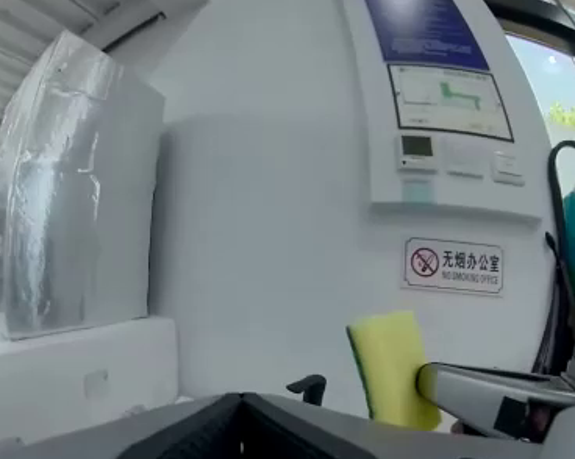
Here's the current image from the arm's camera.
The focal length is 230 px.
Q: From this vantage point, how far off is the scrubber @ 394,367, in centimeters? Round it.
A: 14
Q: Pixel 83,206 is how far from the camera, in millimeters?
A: 387
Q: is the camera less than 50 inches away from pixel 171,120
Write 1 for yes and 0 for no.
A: 1
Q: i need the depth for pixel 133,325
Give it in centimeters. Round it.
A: 44
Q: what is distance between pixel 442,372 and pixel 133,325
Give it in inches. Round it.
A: 23
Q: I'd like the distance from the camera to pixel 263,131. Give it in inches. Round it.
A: 26
